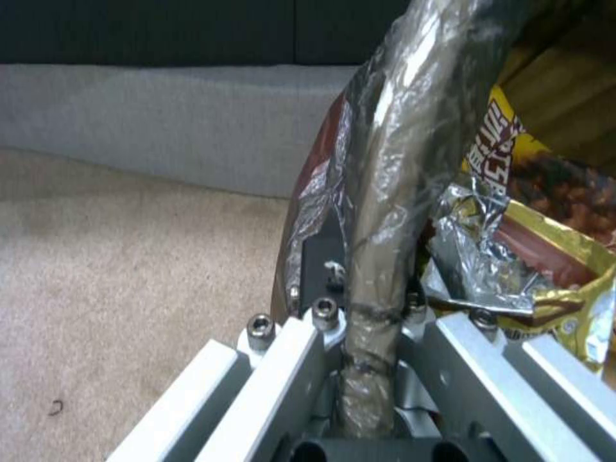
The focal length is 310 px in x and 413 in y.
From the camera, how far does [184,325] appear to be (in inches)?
17.78

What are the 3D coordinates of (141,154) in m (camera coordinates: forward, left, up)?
(0.549, 0.292, 0.104)

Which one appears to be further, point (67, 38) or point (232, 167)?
point (232, 167)

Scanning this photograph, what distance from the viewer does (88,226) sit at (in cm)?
52.0

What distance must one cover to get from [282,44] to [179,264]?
297 mm

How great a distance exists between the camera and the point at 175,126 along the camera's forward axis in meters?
0.497

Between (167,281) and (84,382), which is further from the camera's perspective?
(167,281)

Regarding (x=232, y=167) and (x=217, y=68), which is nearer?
(x=217, y=68)

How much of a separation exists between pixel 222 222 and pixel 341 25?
30.5 centimetres

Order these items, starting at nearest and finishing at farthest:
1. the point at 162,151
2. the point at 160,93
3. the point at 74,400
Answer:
the point at 74,400, the point at 160,93, the point at 162,151

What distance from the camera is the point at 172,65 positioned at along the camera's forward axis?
44.0 cm

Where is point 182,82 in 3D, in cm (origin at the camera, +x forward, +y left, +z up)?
(44.6, 17.8, 16.2)

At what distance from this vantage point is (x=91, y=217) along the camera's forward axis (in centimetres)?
53.2

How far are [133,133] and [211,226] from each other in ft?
0.561

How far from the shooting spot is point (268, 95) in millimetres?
451

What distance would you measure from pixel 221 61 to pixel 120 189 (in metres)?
0.278

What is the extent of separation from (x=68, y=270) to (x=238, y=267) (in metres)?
0.258

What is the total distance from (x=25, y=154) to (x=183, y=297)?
412 mm

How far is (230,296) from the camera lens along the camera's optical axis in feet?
1.570

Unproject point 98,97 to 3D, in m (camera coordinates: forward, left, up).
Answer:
(0.476, 0.321, 0.157)

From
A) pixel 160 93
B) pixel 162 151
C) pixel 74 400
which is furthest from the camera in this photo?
pixel 162 151

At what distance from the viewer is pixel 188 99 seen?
46.3 cm

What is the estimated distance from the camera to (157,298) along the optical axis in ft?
1.536
